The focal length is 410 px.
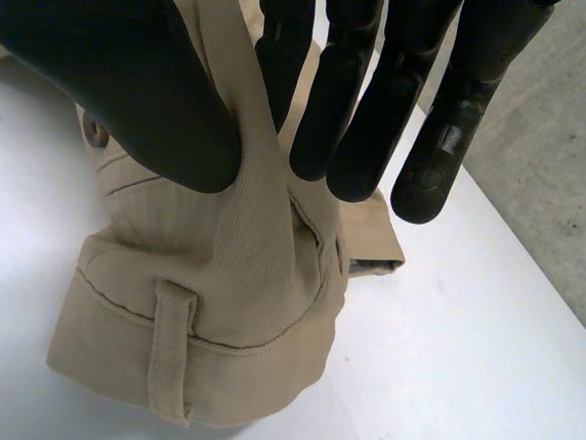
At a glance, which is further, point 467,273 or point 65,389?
point 467,273

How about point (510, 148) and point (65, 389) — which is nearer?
point (65, 389)

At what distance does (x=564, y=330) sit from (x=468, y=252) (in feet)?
0.660

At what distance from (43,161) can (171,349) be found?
14.1cm

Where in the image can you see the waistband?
(238, 362)

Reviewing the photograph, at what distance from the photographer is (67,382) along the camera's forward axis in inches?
6.54

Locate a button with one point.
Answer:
(96,131)

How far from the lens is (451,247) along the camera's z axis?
468 millimetres

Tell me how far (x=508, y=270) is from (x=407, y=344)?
1.028 ft

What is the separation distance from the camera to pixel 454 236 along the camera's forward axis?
49.3cm

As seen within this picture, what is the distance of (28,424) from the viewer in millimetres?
151

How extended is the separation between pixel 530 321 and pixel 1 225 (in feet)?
1.761

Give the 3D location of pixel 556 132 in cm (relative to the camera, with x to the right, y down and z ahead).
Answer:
(40.8, -13.5, 61.5)

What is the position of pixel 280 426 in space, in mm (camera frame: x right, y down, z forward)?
(-7, 106, 210)

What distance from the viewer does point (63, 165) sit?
0.219 meters

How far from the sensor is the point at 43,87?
24.2 cm

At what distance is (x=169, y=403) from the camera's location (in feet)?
0.466

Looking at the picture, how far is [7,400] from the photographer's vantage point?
15.1 centimetres

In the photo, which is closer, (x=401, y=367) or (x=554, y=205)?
(x=401, y=367)
